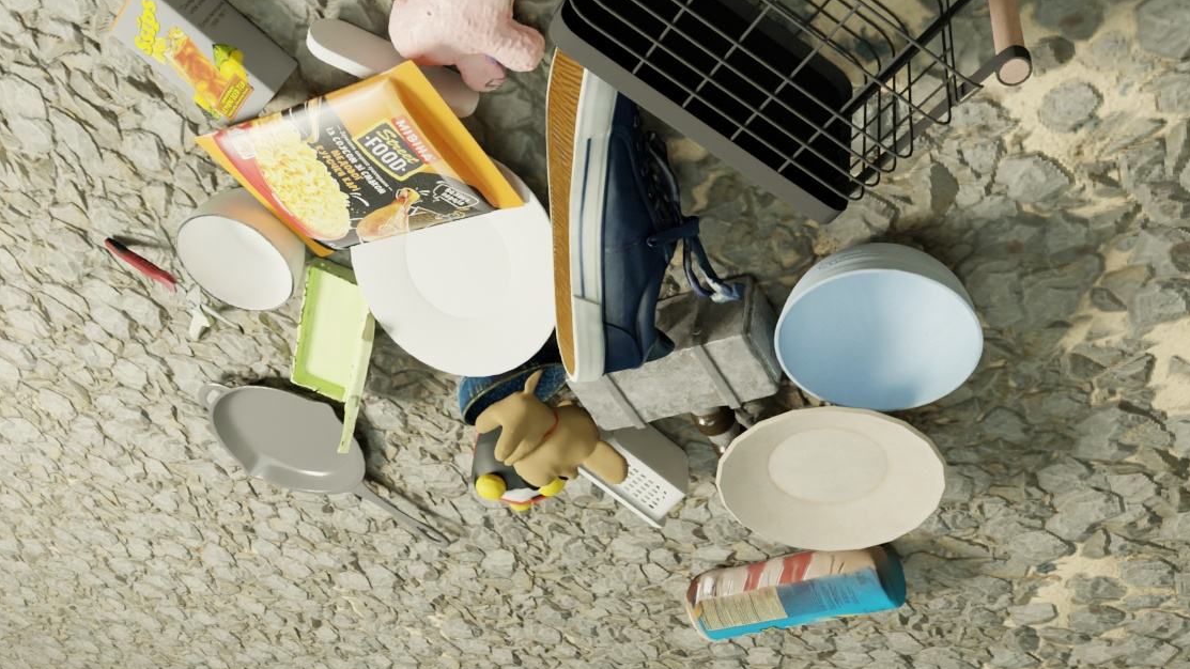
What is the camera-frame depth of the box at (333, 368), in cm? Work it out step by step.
Edge pixels: (316, 258), (344, 453)
Physical size parallel to the image plane ≈ 19.9 cm
Apparent size = √((344 − 316)² + (453 − 258)²) = 197 px
Focal length ≈ 980 px
Distance = focal length × physical size ÷ apparent size = 980 × 19.9 ÷ 197 = 99.0 cm
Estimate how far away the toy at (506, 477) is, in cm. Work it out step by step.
Edge pixels: (477, 435), (556, 495)
Physical size parallel to the image plane ≈ 10.2 cm
Apparent size = √((556 − 477)² + (495 − 435)²) = 99 px
Distance = focal length × physical size ÷ apparent size = 980 × 10.2 ÷ 99 = 101.0 cm
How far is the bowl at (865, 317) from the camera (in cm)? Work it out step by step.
Edge pixels: (773, 336), (983, 336)
Physical size parallel to the image plane ≈ 16.5 cm
Apparent size = 983 − 773 = 210 px
Distance = focal length × physical size ÷ apparent size = 980 × 16.5 ÷ 210 = 77.0 cm
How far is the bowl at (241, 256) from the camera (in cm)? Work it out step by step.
Edge pixels: (193, 211), (288, 299)
Physical size parallel to the image plane ≈ 11.9 cm
Apparent size = √((288 − 193)² + (299 − 211)²) = 129 px
Distance = focal length × physical size ÷ apparent size = 980 × 11.9 ÷ 129 = 90.4 cm
